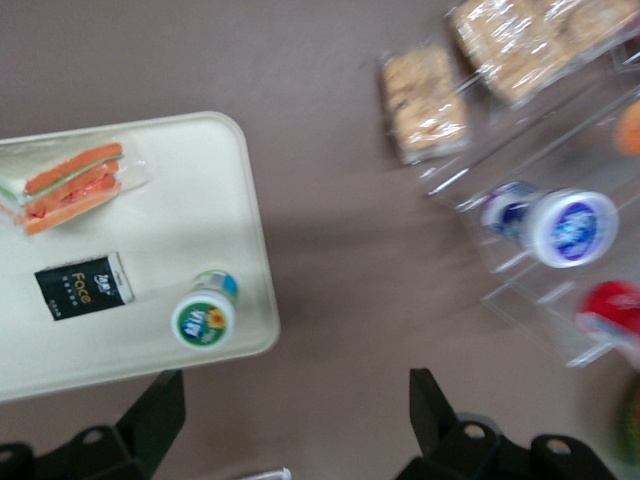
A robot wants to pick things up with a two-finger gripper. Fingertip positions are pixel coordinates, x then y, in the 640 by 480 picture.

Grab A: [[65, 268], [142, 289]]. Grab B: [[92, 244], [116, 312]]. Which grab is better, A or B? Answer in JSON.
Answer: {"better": "B", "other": "finger_hits_object"}

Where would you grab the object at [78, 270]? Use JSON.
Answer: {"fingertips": [[77, 248], [102, 314]]}

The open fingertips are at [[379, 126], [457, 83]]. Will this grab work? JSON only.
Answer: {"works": true}

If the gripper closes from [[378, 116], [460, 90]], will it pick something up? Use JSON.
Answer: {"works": true}

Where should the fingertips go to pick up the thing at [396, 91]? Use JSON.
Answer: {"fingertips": [[386, 146], [458, 89]]}

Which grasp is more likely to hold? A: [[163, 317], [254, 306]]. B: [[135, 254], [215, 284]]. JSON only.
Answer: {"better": "A", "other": "finger_hits_object"}

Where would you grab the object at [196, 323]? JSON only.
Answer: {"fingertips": [[169, 295], [245, 322]]}

